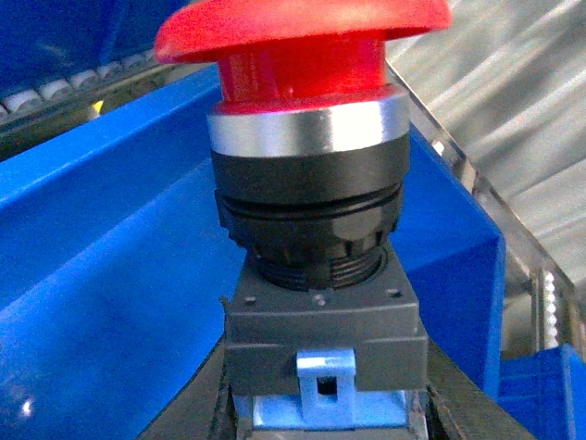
Camera-to-red button near x=311, y=183 range? Answer in m. Answer in a sentence.
From the lens, the red button near x=311, y=183 is about 0.060 m away.

Along the viewing direction, how far away is the blue box wall near x=99, y=258? Answer in m. Answer in a sentence.
The depth of the blue box wall near x=99, y=258 is 0.335 m.

So how far away from us is the spot at pixel x=327, y=332 in this picture? Answer in m. Answer in a sentence.
The distance from the camera to the spot at pixel x=327, y=332 is 0.063 m.

What distance is the spot at pixel x=218, y=386 from the camera at? Answer in m. Answer in a sentence.
In camera coordinates, the spot at pixel x=218, y=386 has a depth of 0.068 m.

dist the blue box wall near x=99, y=258 to the spot at pixel x=12, y=295? Answer in m. Answer in a sentence.
The distance from the blue box wall near x=99, y=258 to the spot at pixel x=12, y=295 is 0.073 m.

Please tell me the depth of the spot at pixel x=12, y=295 as seen from the camera. Answer in m. Answer in a sentence.
The scene depth at the spot at pixel x=12, y=295 is 0.274 m.

